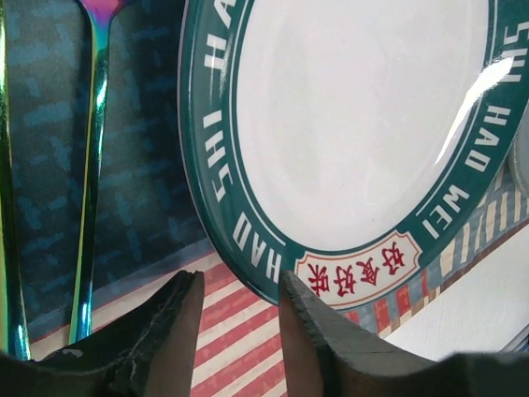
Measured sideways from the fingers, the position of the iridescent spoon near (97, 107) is 4.0 centimetres to the left.
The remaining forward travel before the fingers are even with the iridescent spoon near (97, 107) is 1.9 centimetres.
